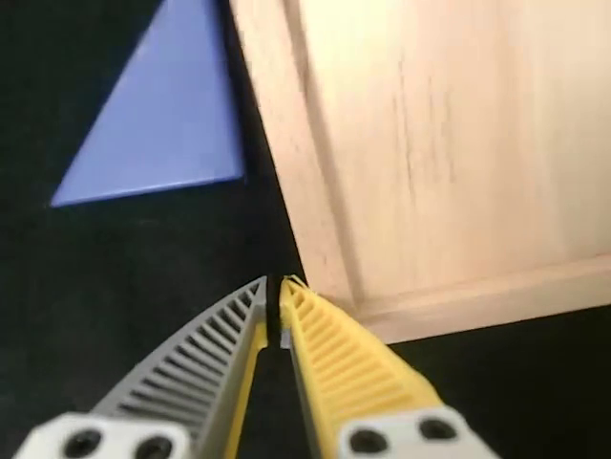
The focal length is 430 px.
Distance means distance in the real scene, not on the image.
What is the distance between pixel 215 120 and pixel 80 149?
3.6cm

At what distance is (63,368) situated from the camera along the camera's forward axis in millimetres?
129

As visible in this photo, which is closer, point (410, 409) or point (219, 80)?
point (410, 409)

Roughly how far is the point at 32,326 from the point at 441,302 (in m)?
0.115

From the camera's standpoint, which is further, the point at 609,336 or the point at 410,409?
the point at 609,336

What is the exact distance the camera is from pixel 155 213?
11.4 cm

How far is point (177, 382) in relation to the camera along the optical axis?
0.086 m

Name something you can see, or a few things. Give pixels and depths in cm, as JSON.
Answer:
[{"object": "violet triangle", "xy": [167, 114], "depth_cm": 10.4}, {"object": "tray", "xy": [430, 142], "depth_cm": 10.7}]

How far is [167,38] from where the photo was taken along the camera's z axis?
0.100 meters

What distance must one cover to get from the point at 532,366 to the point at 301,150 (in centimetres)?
9.0

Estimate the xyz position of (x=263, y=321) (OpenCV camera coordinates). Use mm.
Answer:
(-8, 25, 112)

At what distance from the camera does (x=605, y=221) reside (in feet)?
0.367

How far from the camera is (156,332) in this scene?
124mm

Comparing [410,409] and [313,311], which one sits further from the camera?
[313,311]

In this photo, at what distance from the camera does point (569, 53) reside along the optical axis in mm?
101

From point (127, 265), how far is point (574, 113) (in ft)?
0.393

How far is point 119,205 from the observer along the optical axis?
0.372ft

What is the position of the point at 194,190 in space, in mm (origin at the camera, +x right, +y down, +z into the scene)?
(-26, -9, 112)
